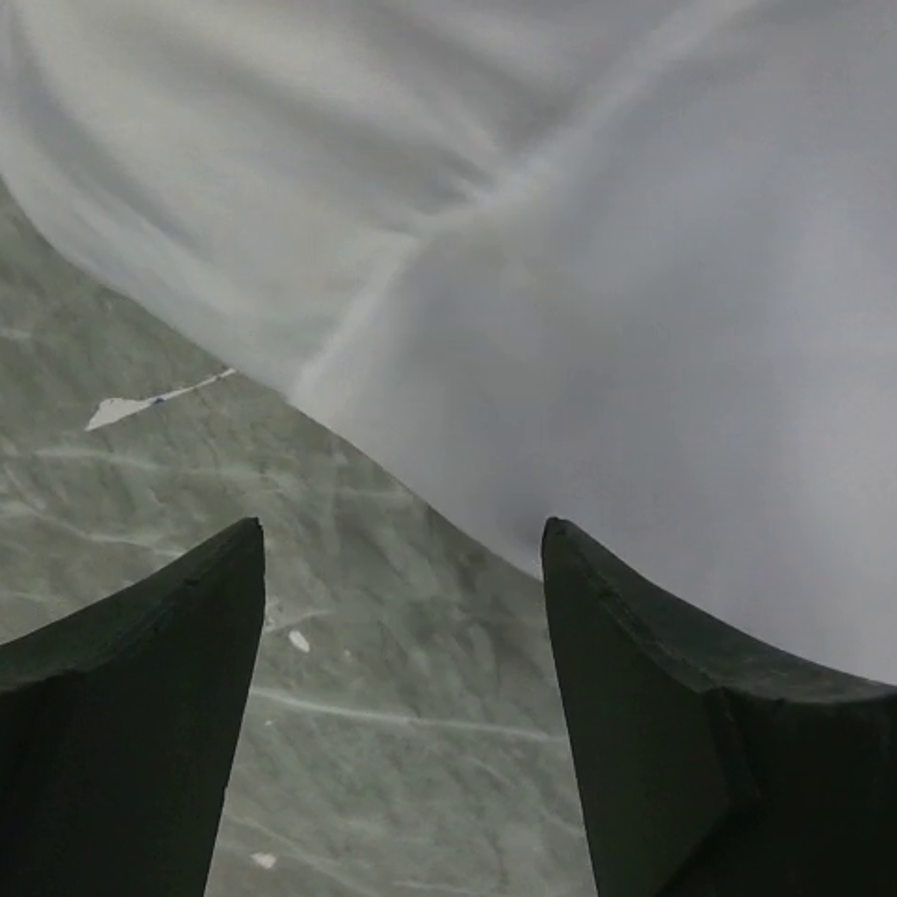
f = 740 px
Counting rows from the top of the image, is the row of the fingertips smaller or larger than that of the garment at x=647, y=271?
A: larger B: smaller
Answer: A
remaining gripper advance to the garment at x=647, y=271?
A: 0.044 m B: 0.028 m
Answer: A
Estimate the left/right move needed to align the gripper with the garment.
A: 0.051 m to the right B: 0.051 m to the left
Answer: A
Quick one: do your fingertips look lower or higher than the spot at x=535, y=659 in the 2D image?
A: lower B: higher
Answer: B
